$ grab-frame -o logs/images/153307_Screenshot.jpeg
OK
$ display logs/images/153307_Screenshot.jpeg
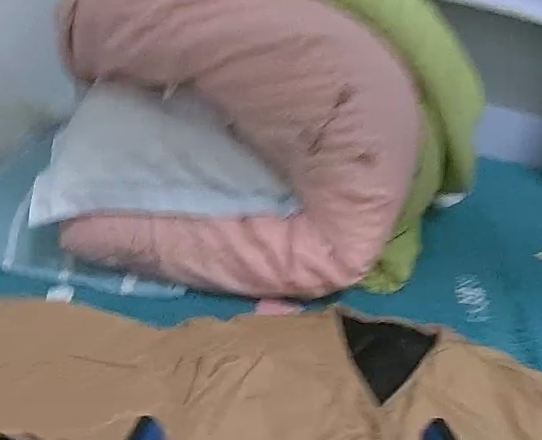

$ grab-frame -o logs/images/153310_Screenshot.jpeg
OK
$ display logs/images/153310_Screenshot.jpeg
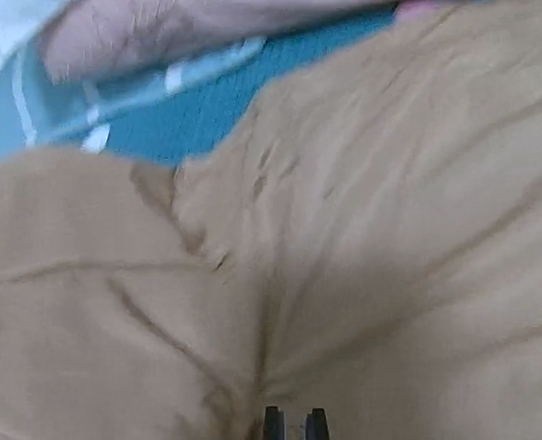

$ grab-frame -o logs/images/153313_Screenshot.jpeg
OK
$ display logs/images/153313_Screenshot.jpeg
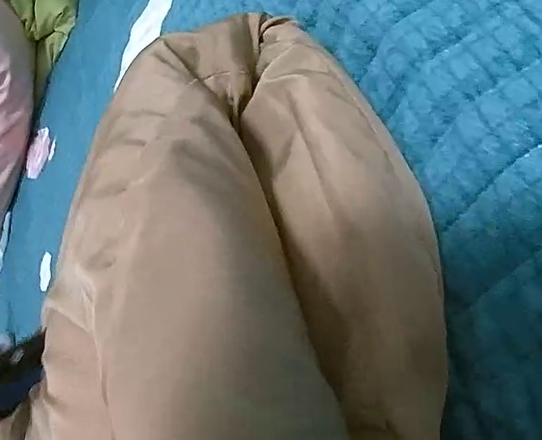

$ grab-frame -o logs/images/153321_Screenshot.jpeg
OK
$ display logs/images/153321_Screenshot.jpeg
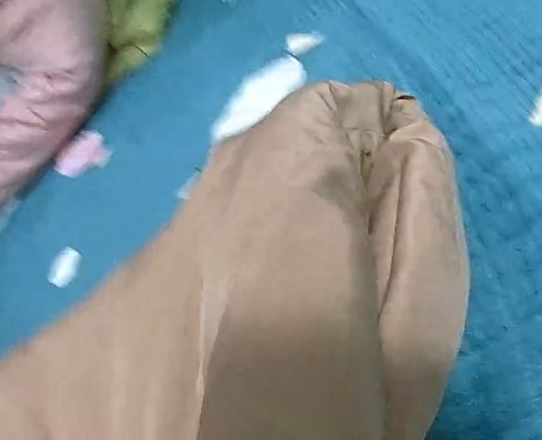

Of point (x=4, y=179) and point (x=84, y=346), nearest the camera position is point (x=84, y=346).
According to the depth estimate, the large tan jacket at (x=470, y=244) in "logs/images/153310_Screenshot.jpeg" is 16cm from the camera.
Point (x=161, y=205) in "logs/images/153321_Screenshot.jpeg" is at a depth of 36cm.
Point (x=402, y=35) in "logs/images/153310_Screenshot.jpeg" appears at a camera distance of 24cm.
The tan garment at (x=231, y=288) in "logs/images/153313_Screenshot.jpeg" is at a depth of 8cm.
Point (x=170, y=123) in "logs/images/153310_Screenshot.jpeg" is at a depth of 35cm.
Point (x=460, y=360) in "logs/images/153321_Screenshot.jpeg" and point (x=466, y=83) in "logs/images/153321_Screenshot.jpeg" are 16cm apart.
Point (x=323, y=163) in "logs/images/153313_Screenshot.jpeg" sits 11cm from the camera.
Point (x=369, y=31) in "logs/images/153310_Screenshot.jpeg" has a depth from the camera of 28cm.
